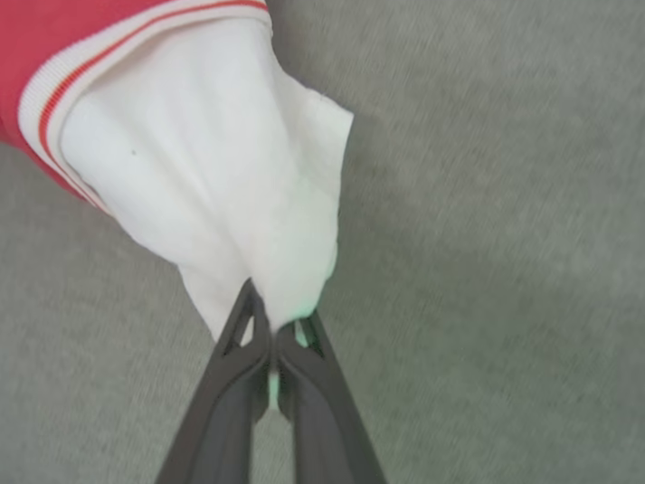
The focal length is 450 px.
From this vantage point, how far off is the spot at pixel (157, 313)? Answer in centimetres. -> ~19.4 cm
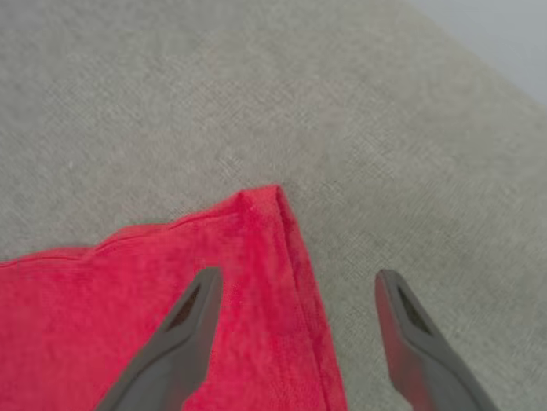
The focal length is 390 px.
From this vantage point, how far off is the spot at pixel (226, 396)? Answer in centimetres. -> ~16.8 cm
